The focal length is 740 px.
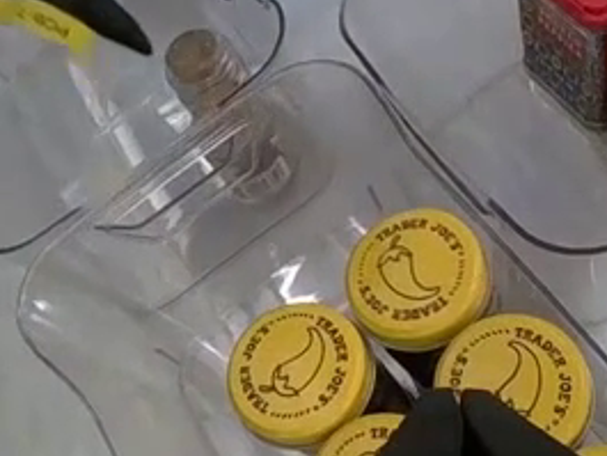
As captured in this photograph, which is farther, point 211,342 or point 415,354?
point 211,342

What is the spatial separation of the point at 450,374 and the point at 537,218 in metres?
0.159

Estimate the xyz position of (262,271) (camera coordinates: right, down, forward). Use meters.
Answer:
(-0.021, 0.024, 0.406)

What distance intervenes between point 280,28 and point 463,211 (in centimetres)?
18.6

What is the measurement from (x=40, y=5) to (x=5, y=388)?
0.676ft

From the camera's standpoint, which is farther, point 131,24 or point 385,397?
point 131,24

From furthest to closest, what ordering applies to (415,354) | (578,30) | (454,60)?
(454,60) > (578,30) > (415,354)

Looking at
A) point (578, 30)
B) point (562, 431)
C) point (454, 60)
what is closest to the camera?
point (562, 431)

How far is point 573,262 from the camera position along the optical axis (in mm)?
350

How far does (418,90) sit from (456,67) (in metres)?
0.026

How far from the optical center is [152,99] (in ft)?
1.612

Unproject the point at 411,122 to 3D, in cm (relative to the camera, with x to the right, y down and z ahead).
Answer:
(6.1, -5.8, 41.8)

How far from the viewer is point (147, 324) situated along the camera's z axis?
0.415m

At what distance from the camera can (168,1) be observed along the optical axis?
20.90 inches

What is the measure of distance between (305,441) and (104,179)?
10.92 inches

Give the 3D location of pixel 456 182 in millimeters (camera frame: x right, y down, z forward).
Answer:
(79, -23, 375)

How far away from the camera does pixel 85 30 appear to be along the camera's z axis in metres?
0.384

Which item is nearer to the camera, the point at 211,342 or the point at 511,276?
the point at 511,276

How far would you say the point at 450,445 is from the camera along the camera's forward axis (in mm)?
81

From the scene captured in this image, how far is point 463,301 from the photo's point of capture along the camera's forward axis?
24.3 cm

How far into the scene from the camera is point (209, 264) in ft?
1.377

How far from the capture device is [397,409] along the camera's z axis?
0.837 ft

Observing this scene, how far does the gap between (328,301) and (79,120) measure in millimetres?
224
